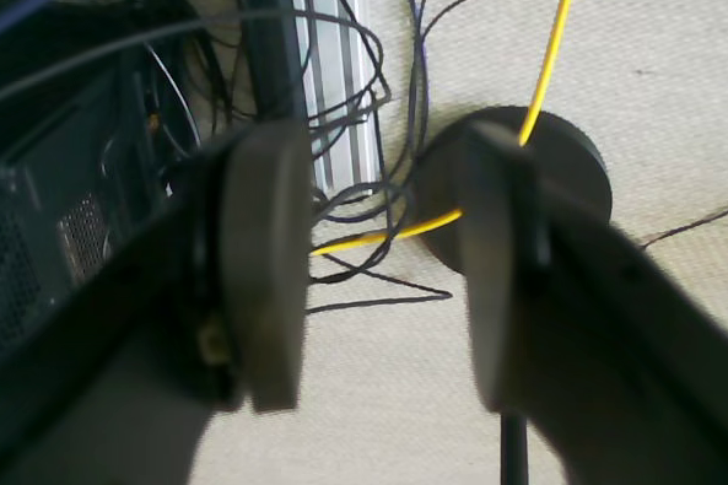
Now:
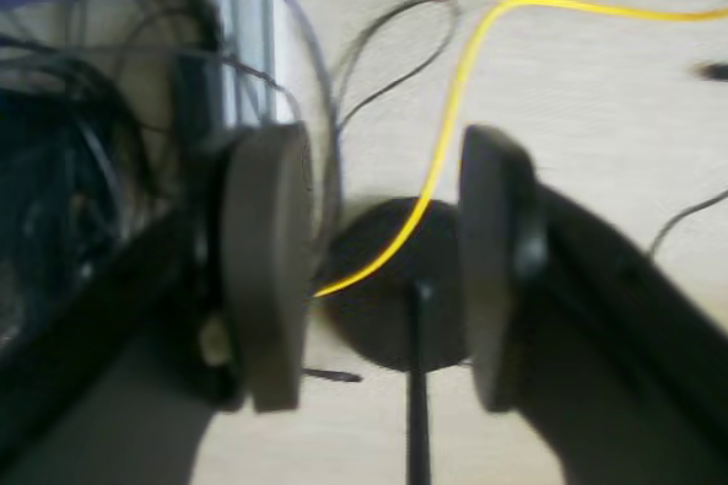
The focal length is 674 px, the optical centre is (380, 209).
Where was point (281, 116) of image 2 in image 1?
[355, 28]
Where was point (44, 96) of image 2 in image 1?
[105, 10]
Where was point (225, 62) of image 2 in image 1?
out of view
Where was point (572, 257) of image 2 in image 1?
on the gripper
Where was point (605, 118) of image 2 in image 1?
out of view
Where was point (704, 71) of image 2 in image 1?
out of view
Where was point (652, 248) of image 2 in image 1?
out of view
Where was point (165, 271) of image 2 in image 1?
on the gripper
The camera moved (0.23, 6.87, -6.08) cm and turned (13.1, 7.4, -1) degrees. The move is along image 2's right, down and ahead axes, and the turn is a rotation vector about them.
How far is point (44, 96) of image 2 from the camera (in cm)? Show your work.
Match in image 1: (105, 10)
Lens distortion: small
With the camera's turn undone = (105, 10) rotated by (-13.1, -7.4, 1) degrees = (14, 157)
Parallax in y = 157 − 96 = 61 px
Pixels from centre = 157 − 209 = -52 px
Depth = (focal length × move down − pixels from centre × move ahead) / parallax = (674 × 6.87 − (-52) × (-6.08)) / 61 = (4630.38 − 316.16) / 61 = 4314.22 / 61 = 70.7 cm
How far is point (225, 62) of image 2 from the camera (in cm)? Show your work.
Match in image 1: out of view, so can't triangulate
Estimated depth ≈ 67.5 cm
